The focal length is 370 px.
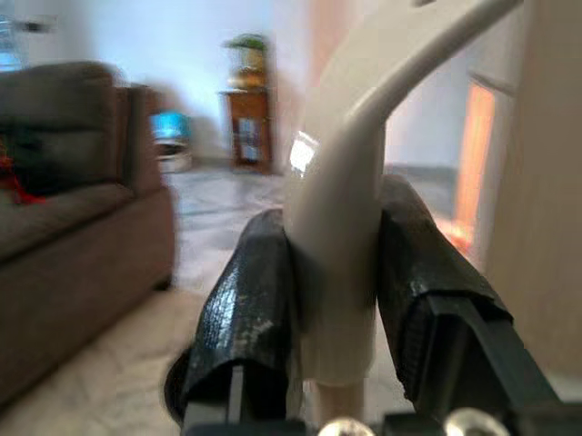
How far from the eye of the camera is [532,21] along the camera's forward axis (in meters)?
0.861

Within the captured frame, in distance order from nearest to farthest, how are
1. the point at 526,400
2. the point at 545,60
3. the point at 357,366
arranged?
the point at 526,400, the point at 357,366, the point at 545,60

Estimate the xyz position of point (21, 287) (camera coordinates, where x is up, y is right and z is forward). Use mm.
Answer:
(-197, -703, 961)

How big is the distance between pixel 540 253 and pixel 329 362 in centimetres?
111.8

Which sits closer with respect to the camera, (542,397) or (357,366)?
(542,397)

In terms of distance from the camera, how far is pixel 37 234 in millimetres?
998

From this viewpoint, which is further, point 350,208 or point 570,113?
point 570,113

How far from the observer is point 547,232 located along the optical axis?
96.2cm

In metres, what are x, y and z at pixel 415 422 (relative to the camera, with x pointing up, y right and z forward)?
(-0.057, 0.034, 0.098)

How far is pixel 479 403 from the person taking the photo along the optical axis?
0.079m

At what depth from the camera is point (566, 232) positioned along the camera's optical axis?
37.20 inches

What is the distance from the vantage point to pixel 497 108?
91.8 cm

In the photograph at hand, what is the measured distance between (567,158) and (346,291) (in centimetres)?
106.9

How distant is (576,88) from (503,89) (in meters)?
0.155

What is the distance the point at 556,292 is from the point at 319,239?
120.4 centimetres

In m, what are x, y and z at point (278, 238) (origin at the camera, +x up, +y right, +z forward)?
(-0.005, -0.002, 0.075)

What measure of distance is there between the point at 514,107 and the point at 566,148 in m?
0.160

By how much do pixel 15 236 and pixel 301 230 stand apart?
1.111 meters

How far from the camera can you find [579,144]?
885 millimetres

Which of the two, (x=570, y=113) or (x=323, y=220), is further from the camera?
(x=570, y=113)

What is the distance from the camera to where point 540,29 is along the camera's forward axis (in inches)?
33.84

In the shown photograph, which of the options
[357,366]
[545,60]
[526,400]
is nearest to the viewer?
[526,400]

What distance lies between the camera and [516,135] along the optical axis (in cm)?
92.1
